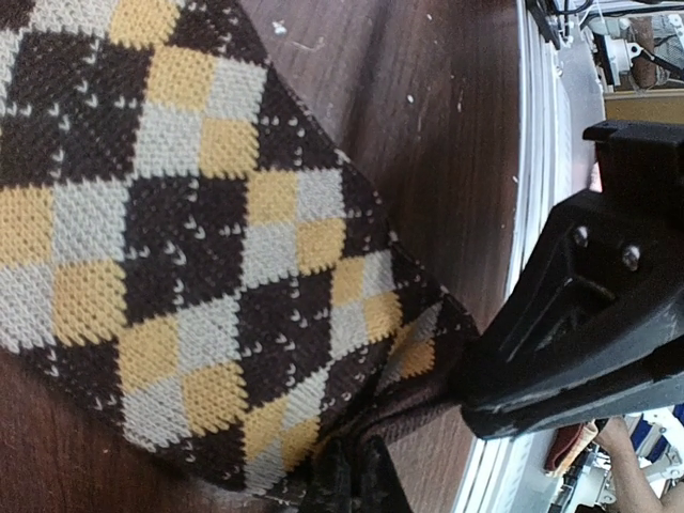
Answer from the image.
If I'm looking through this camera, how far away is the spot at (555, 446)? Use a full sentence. Relative to the camera, the spot at (555, 446) sits at a depth of 13.1 inches.
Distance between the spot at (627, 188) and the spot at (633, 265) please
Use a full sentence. The spot at (627, 188) and the spot at (633, 265) sit about 1.6 inches from each other.
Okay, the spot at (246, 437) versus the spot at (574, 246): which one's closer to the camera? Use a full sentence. Depth-wise, of the spot at (246, 437) and the spot at (574, 246), the nearer is the spot at (246, 437).
